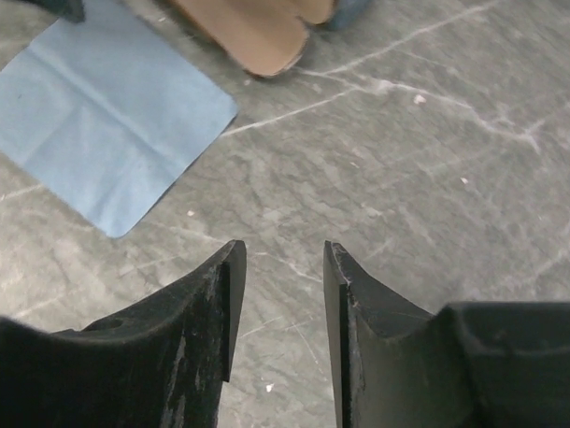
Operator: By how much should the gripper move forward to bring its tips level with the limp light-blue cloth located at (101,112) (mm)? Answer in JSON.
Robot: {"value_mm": 151}
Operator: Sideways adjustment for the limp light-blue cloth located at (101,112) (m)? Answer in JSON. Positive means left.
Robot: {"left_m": 0.136}
